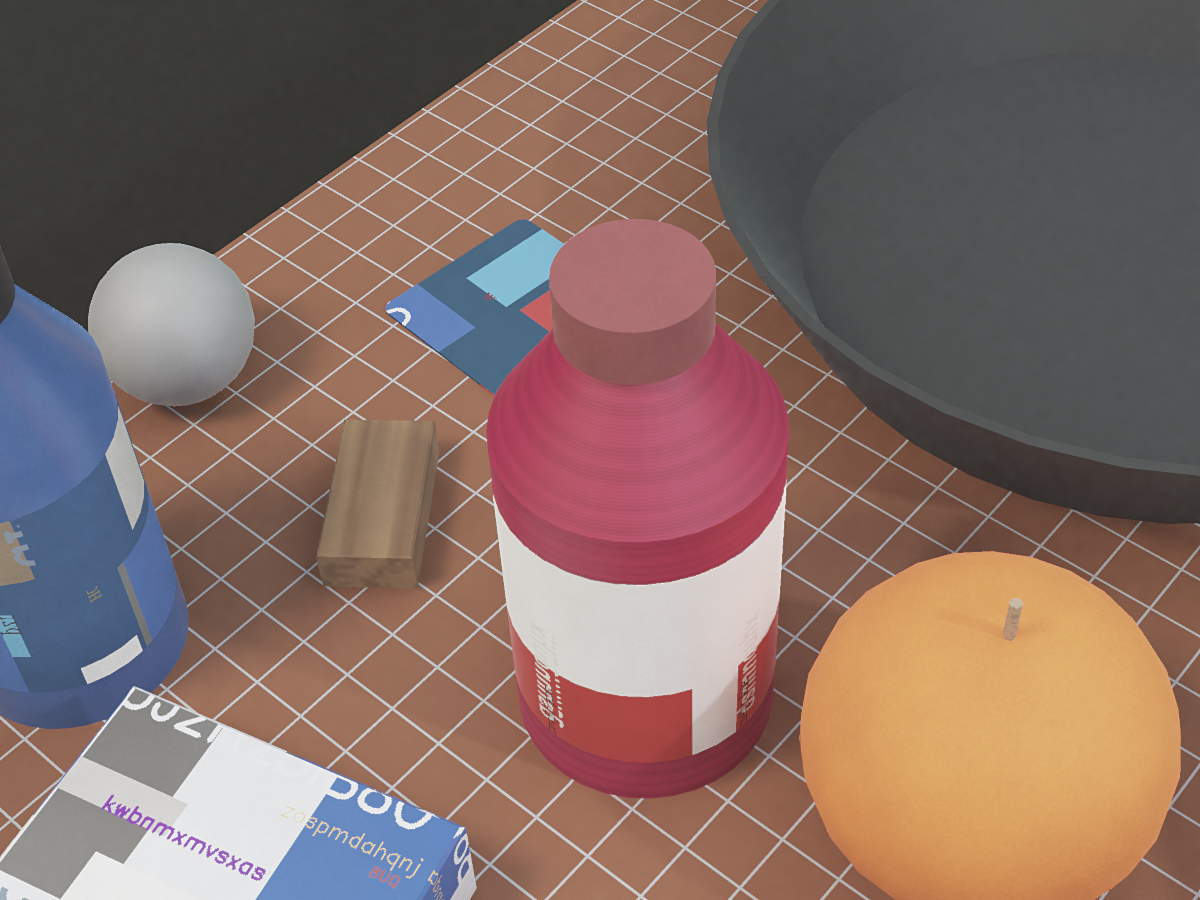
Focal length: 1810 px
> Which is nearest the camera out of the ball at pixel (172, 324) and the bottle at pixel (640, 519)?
the bottle
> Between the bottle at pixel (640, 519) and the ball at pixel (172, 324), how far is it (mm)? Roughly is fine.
around 175 millimetres
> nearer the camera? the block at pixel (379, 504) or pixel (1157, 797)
pixel (1157, 797)
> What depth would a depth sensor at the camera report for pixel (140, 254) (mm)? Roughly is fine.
around 467 millimetres
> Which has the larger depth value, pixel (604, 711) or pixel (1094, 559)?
pixel (1094, 559)
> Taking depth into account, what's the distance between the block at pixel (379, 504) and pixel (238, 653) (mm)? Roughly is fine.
around 49 millimetres
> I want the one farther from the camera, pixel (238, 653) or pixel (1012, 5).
pixel (1012, 5)
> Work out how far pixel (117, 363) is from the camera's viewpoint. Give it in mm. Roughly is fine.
around 463 millimetres
